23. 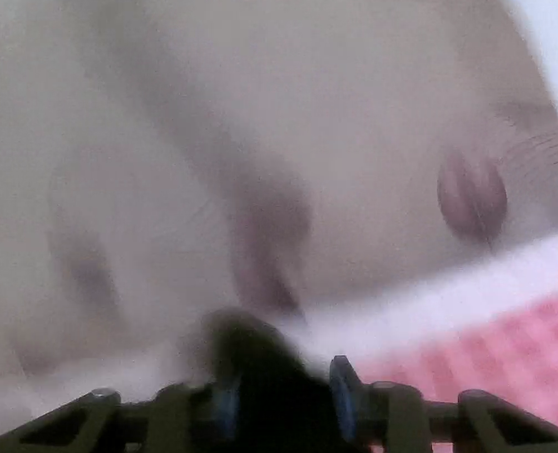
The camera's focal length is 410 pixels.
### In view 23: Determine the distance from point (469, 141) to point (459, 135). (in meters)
0.007 metres.

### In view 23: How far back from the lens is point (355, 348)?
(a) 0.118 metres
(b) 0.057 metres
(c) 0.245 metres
c

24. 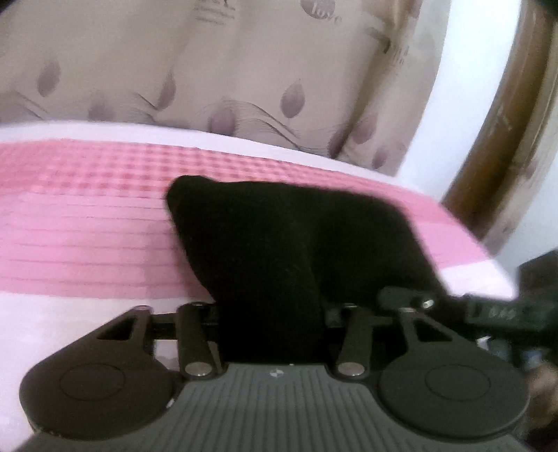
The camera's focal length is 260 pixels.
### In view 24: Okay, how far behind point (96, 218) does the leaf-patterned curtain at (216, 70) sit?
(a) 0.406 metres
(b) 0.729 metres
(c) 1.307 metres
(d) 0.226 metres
d

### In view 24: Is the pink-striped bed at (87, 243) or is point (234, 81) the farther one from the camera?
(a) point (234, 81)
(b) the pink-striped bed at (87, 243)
a

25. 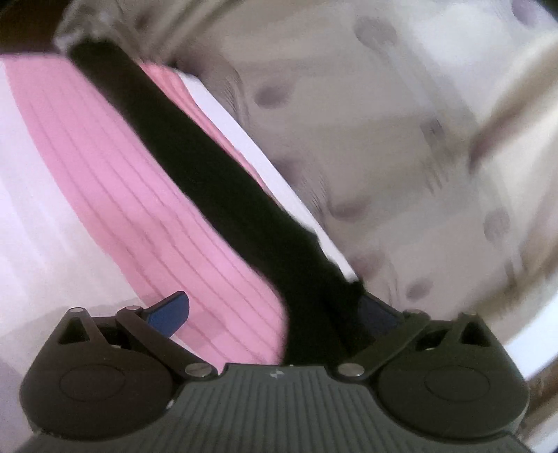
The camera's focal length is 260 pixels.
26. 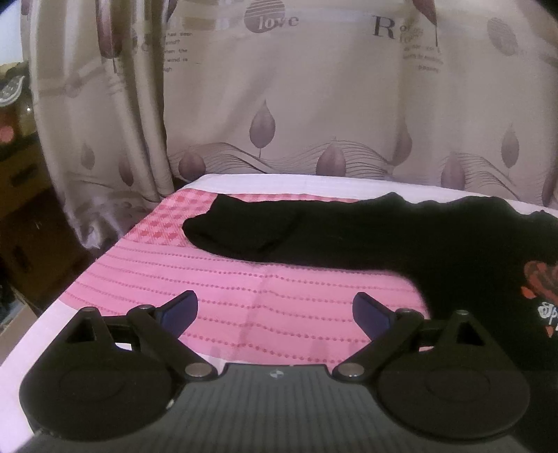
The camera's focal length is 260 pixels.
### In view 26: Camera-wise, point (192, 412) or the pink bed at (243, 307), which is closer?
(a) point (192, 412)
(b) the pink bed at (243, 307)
a

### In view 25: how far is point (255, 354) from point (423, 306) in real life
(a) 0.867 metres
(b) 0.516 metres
b

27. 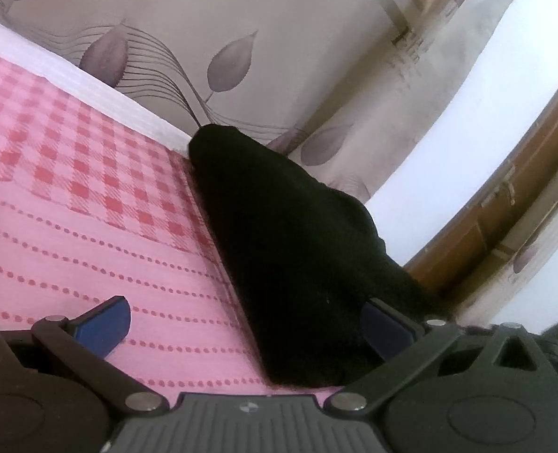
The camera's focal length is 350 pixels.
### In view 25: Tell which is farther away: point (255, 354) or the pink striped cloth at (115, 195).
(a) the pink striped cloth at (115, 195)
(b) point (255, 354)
b

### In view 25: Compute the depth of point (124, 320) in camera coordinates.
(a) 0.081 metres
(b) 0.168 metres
a

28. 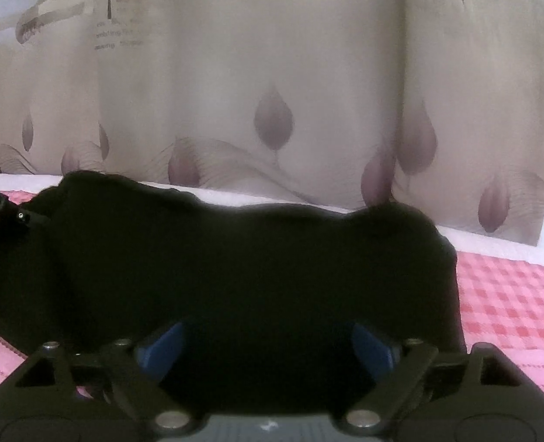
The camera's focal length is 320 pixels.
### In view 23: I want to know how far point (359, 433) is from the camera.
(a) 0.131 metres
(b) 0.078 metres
b

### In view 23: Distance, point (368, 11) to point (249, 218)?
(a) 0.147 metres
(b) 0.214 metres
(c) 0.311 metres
a

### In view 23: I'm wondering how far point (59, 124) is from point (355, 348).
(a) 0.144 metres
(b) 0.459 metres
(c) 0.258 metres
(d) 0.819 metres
c

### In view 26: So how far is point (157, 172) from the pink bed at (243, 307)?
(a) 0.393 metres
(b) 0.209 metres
a

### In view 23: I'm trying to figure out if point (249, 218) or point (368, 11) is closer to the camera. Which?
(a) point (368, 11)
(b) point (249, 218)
a

